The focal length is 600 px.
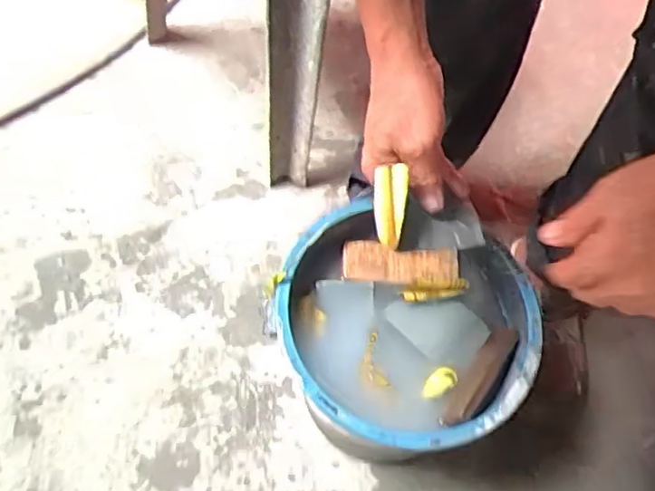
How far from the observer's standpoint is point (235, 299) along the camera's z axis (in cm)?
88.2

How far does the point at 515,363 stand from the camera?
1.947 feet

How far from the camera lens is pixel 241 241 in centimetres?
93.6

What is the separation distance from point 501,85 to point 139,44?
0.800 m

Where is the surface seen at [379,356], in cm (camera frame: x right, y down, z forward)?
(5.4, 11.5, 62.0)

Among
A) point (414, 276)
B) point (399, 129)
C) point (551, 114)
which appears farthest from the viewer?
point (551, 114)

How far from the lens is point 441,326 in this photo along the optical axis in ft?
2.193

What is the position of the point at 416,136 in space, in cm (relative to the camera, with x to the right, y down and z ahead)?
(6.5, -8.0, 43.5)

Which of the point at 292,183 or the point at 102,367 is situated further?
the point at 292,183

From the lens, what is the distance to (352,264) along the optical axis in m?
0.678

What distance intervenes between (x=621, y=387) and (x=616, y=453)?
0.090 m

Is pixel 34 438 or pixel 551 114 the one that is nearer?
pixel 34 438

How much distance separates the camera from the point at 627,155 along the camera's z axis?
60.5 centimetres

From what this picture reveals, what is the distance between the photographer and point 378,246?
0.691m

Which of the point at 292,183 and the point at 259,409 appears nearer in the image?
the point at 259,409

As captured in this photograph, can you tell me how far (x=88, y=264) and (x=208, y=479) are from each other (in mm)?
376

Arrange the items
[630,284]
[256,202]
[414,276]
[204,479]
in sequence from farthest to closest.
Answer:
[256,202]
[204,479]
[414,276]
[630,284]

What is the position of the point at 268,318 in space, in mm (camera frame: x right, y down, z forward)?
(-59, 73, 602)

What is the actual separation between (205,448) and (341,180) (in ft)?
1.586

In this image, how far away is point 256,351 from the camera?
0.838 meters

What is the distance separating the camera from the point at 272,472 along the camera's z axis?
0.750 meters

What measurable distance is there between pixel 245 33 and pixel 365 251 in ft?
2.303

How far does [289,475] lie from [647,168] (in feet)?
1.857
